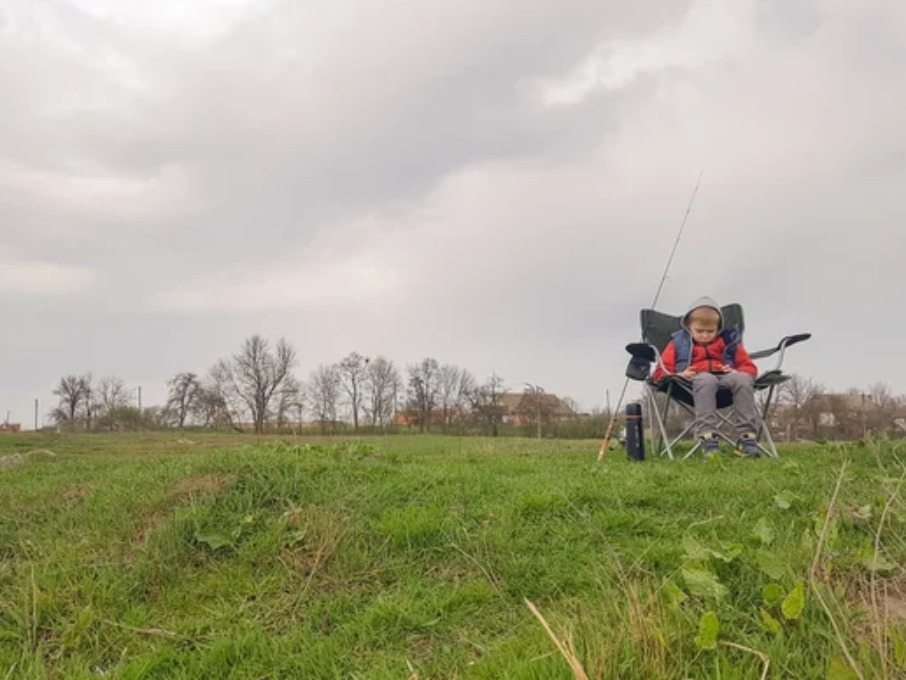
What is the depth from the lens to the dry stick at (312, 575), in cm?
290.2
